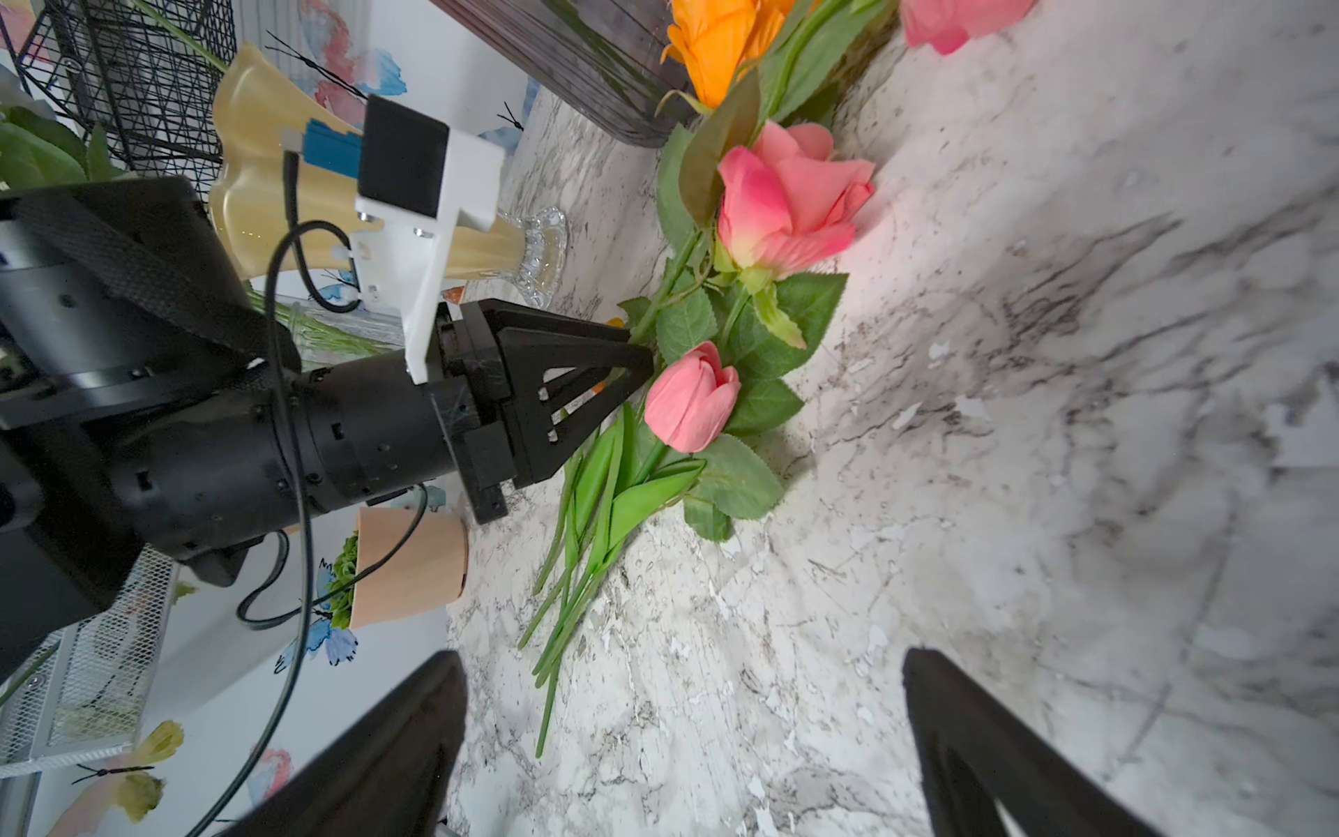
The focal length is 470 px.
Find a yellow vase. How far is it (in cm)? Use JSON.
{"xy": [262, 109], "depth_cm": 29.1}
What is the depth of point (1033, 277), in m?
0.14
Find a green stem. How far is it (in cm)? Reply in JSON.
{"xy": [676, 266], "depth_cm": 21.3}
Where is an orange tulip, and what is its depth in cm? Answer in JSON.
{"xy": [722, 33], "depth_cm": 19.5}
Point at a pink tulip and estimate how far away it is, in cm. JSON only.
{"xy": [690, 399], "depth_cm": 19.5}
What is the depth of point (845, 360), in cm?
18.4
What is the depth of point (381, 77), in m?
0.53
